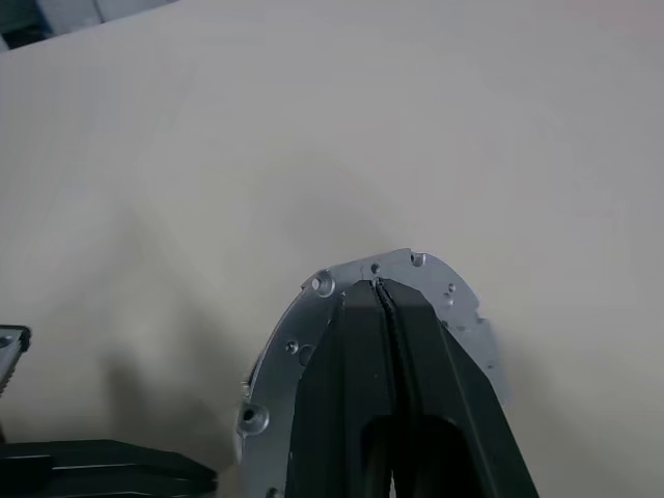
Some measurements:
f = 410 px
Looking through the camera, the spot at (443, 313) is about 11.9 centimeters away.
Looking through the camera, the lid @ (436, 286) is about 11.8 centimeters away.
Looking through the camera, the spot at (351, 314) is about 7.4 centimeters away.
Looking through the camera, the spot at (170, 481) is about 13.9 centimeters away.
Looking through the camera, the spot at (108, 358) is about 20.4 centimeters away.
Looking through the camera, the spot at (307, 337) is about 9.7 centimeters away.
